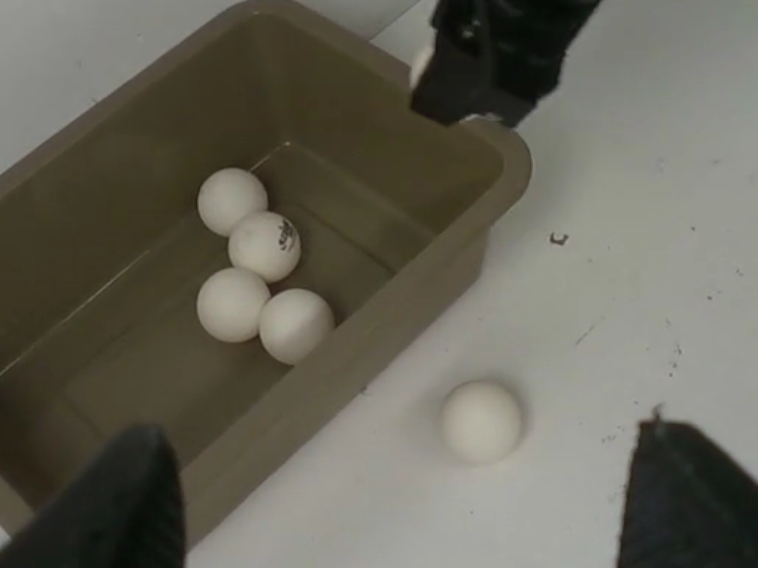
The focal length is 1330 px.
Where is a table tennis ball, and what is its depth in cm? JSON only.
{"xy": [230, 297], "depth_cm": 69.4}
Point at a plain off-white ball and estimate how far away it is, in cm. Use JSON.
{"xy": [479, 405], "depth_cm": 62.8}
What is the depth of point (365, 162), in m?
0.764
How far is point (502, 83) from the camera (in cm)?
48.8
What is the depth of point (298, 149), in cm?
80.4
